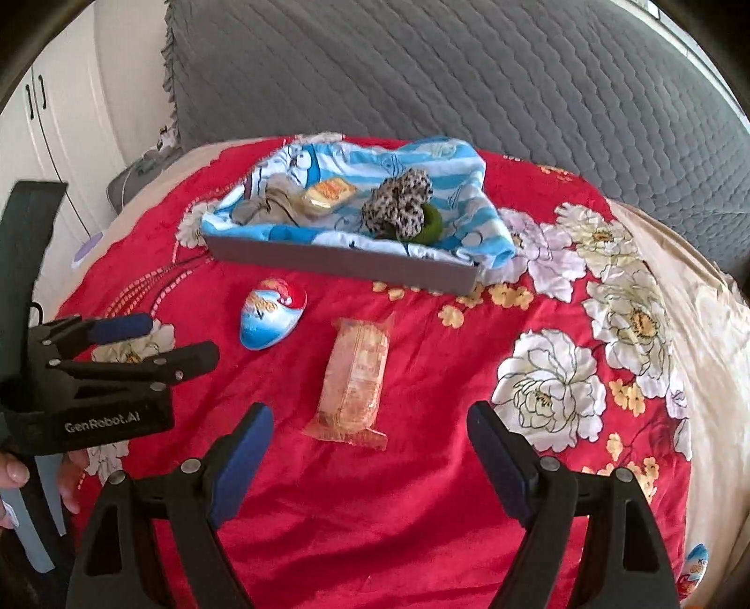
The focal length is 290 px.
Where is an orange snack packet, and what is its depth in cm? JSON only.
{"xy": [352, 383], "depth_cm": 18.6}
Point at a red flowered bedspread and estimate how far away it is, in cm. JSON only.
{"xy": [566, 339], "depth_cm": 20.7}
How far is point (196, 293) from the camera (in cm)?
27.8
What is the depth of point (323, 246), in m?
0.253
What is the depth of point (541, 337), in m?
0.208
